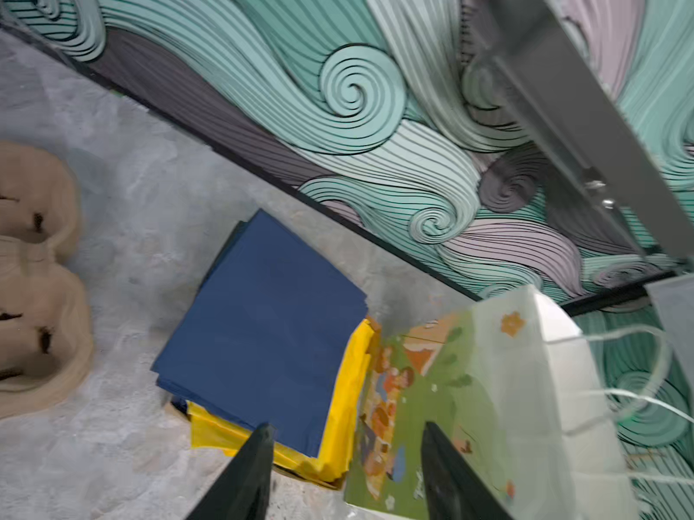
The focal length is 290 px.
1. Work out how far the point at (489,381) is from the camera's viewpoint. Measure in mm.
about 295 mm
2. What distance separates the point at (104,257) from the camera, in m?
about 0.330 m
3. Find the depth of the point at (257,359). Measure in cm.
about 32.4 cm
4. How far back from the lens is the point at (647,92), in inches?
about 15.5 in
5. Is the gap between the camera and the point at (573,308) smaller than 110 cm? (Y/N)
Y
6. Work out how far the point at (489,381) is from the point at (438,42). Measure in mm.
about 385 mm
